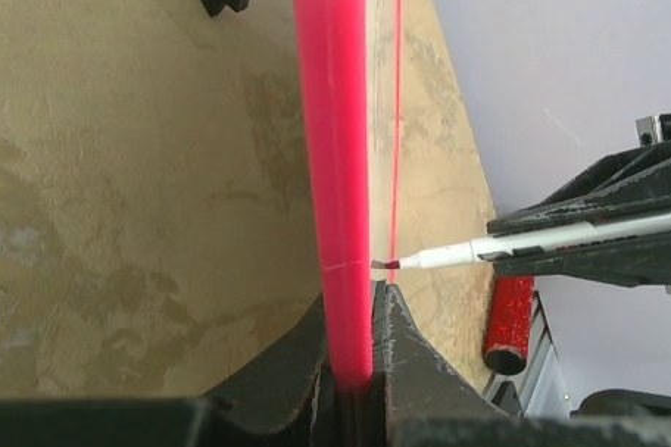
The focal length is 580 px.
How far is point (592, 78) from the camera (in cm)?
64.3
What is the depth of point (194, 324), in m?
0.247
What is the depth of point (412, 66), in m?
0.554
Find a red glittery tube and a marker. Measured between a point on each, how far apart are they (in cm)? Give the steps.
Red glittery tube: pixel (512, 302), depth ≈ 57.7 cm
Marker: pixel (486, 249), depth ≈ 22.0 cm
Difference in the image plane ≈ 11.6 cm
Depth difference = 57.7 - 22.0 = 35.7 cm
Straight-line distance = √(difference in the image plane² + depth difference²) = √(11.6² + 35.7²) = 37.5 cm
